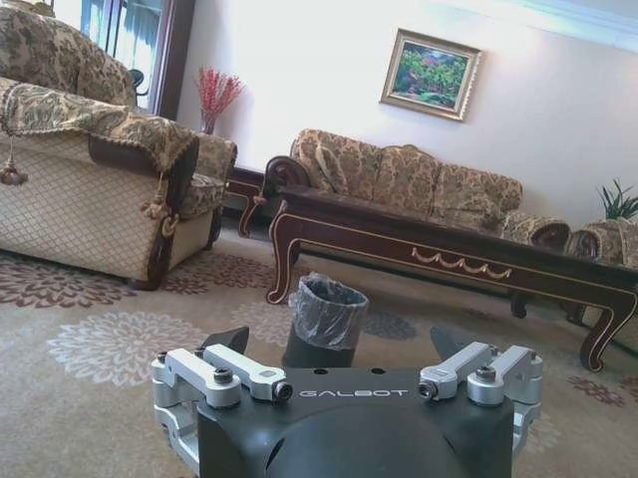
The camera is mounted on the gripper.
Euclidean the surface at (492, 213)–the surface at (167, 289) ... 2.70m
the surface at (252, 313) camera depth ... 1.60m
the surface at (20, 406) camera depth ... 0.81m
